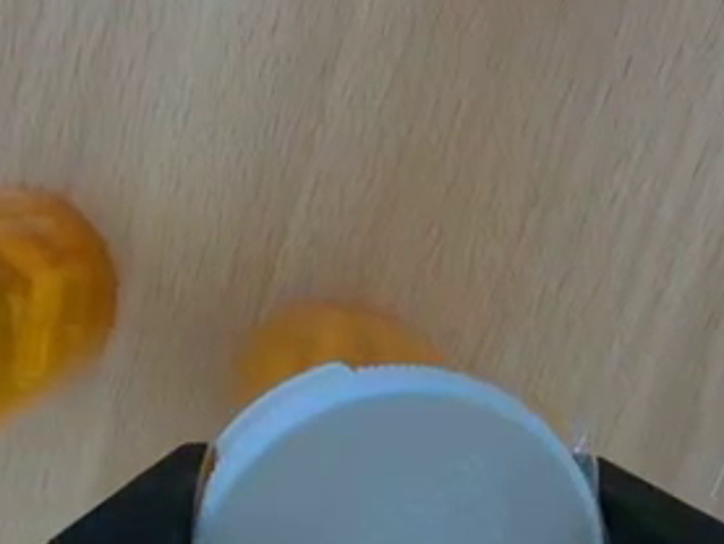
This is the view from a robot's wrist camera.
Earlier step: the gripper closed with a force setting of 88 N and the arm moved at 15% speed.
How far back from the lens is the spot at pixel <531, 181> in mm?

146

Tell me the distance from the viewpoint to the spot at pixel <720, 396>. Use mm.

149

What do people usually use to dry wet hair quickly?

A hair dryer

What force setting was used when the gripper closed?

The gripper closed with a force setting of 88 N.

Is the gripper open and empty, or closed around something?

Apparently closed around something

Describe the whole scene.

The camera looks down at a light wood-grain surface. A round, pale bluish-white lid sits between two dark gripper fingers at the bottom. Two blurry orange objects are also in view, one at the left edge and one partly hidden behind the lid.

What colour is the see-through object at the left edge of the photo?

Orange

